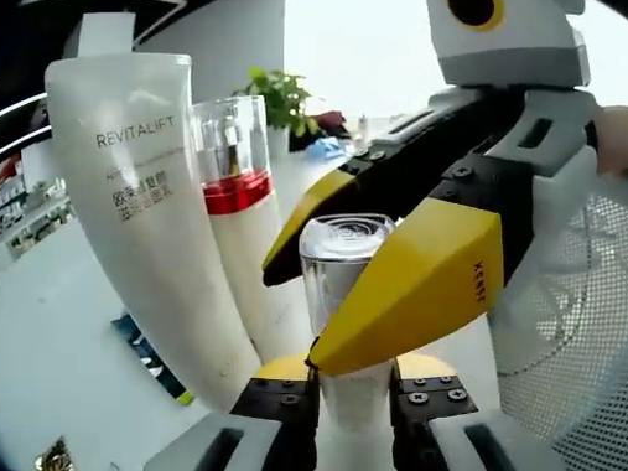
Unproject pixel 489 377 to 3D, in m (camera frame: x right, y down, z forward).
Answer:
(0.116, 0.097, 0.129)

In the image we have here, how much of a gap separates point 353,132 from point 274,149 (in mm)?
699

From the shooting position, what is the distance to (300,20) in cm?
179.3

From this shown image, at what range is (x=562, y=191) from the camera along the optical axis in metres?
0.04

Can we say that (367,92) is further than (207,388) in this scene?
Yes

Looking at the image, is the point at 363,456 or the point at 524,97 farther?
the point at 363,456

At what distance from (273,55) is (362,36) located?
0.81 m

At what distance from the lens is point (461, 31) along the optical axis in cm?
7.5

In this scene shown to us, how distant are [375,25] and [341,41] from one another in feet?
1.11

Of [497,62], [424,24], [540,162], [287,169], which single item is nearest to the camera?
[540,162]

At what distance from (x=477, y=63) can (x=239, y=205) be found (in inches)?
4.84

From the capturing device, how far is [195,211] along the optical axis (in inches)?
3.43

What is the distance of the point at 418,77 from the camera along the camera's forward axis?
176.8 cm

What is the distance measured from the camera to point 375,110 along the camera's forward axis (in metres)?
2.00

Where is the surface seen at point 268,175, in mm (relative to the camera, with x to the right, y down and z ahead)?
(-23, -30, 126)

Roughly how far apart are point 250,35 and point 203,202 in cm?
267.2

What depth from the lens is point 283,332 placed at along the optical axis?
0.15 m

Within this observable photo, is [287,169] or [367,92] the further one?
[367,92]

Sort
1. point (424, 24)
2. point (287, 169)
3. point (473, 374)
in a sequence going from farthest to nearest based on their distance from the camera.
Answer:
point (424, 24) → point (287, 169) → point (473, 374)

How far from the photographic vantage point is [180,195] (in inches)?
3.17

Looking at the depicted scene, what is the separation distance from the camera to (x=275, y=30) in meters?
1.86

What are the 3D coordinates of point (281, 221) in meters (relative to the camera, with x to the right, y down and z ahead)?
(-0.049, -0.022, 0.397)

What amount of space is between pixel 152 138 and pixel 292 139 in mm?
1011
